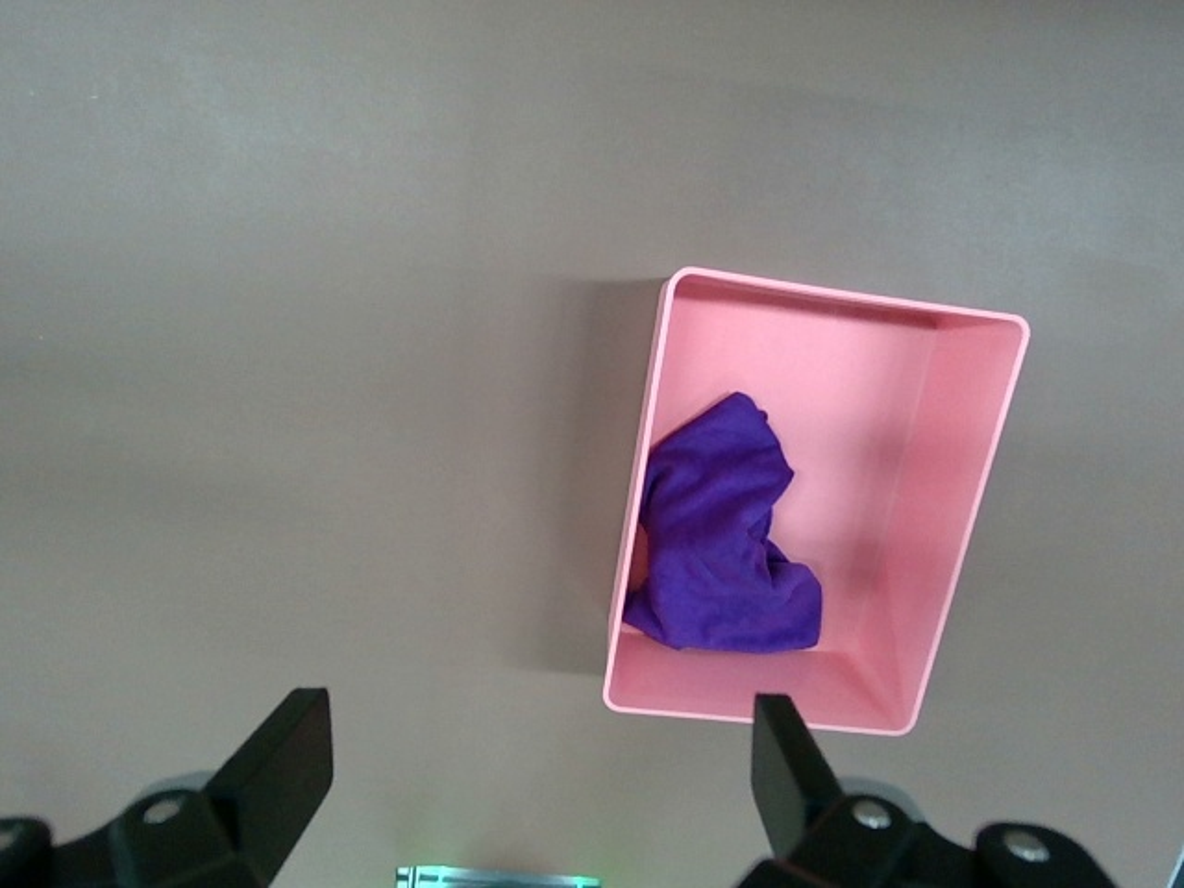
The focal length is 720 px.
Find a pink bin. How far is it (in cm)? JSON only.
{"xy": [885, 393], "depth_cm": 57.7}
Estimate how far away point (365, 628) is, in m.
0.611
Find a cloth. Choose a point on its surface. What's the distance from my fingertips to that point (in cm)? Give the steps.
Where the fingertips would meet: pixel (549, 707), depth ~ 16.4 cm
Cloth: pixel (722, 591), depth ~ 56.3 cm
Ahead = object depth - fingertip depth = 56.3 - 16.4 = 39.9 cm
Right of the fingertips ~ 11.0 cm
Down from the fingertips ~ 5.4 cm
Distance = sqrt(ahead**2 + right**2 + down**2) = sqrt(39.9**2 + 11.0**2 + 5.4**2) = 41.7 cm
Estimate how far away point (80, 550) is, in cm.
58.0
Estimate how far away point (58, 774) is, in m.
0.635
